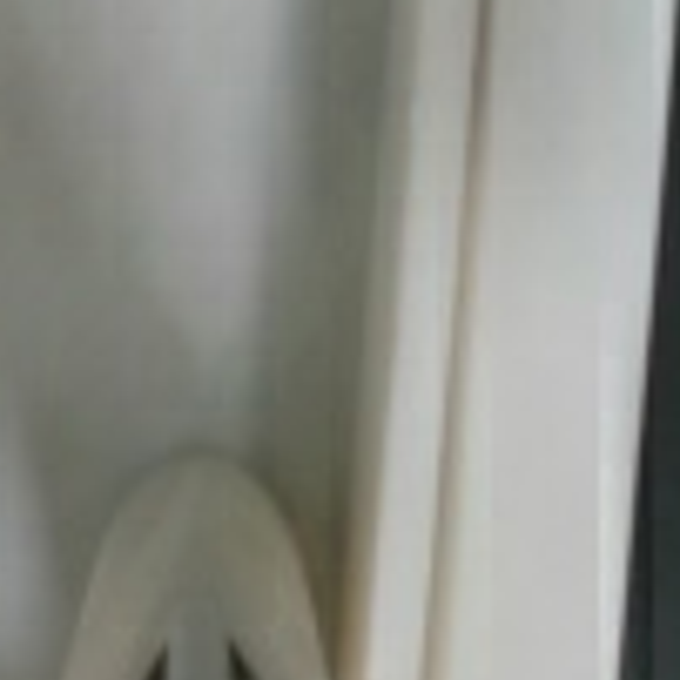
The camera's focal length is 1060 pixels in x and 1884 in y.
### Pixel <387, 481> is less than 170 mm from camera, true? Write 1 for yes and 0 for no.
1

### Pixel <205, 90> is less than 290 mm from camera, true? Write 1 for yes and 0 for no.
1

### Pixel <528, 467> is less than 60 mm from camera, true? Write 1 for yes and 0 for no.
0

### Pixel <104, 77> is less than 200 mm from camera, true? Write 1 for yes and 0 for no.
1

